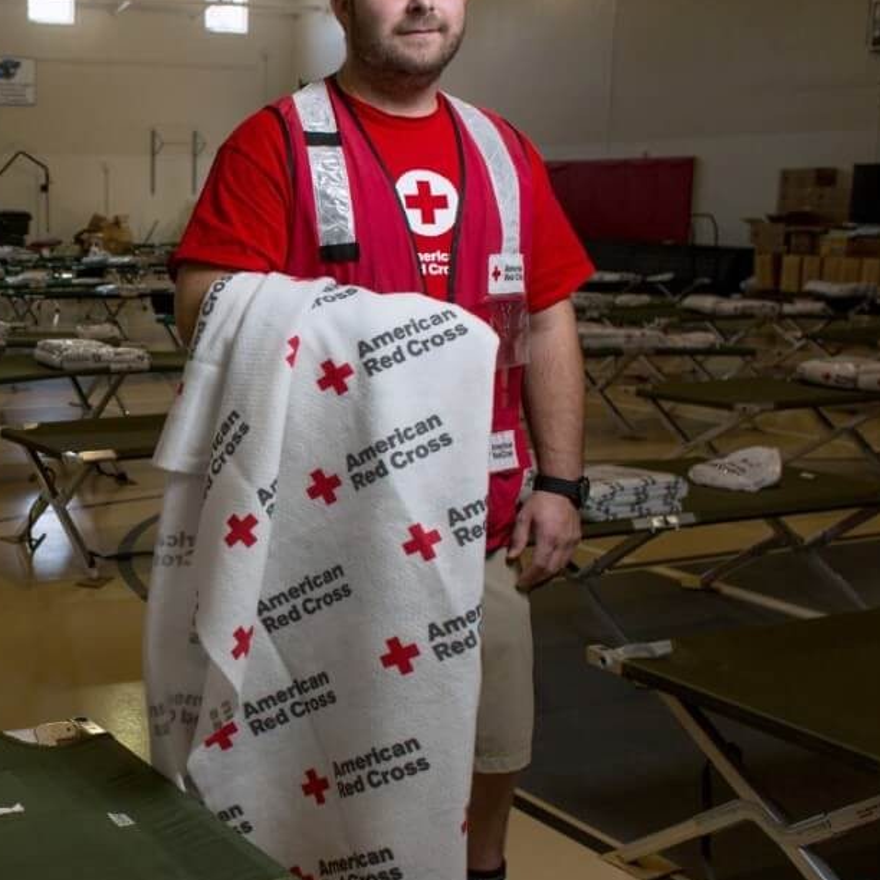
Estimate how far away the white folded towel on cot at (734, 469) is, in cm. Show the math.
Opposite edges: (688, 480), (782, 461)
Actual span: about 30.4 cm
Span in pixels = sqrt((782 - 688)^2 + (480 - 461)^2) = 96 px
Focal length: about 1510 px
Distance from the camera = focal length * actual span / span in pixels = 1510 * 30.4 / 96 = 478.2 cm
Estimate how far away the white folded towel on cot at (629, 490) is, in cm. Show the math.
Opposite edges: (587, 493), (687, 493)
Actual span: about 28.5 cm
Span in pixels = 687 - 587 = 100 px
Distance from the camera = focal length * actual span / span in pixels = 1510 * 28.5 / 100 = 430.4 cm
